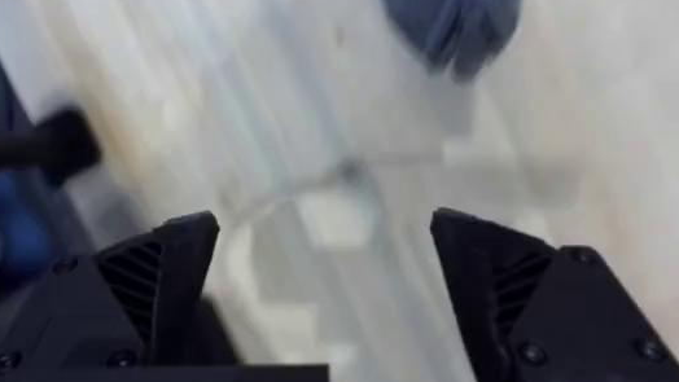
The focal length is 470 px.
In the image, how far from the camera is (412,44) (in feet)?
0.956

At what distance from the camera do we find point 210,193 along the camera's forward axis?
353 mm

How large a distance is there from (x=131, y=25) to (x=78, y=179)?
0.125 metres

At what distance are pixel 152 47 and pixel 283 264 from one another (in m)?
0.187

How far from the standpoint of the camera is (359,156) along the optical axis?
33.8 cm

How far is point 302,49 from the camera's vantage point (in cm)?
33.0

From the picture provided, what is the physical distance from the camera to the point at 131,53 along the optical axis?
343 mm

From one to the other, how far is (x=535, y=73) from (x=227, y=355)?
0.986ft

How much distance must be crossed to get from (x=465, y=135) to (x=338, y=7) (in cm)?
12.3

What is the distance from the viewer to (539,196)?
329 millimetres

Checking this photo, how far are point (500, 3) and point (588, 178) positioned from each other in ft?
0.461

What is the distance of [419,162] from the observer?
0.334 meters

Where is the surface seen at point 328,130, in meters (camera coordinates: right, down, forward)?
(-0.008, -0.043, 0.337)

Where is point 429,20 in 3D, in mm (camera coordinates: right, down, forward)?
(50, -97, 269)

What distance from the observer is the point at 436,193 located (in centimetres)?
33.6

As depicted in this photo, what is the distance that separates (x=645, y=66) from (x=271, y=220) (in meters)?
0.269

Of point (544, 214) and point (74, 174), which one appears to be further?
point (74, 174)

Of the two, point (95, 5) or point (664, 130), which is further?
point (95, 5)

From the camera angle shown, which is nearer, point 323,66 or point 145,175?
point 323,66

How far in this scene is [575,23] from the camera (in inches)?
12.18

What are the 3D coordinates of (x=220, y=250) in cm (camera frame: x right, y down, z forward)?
(-9.1, 4.6, 35.8)
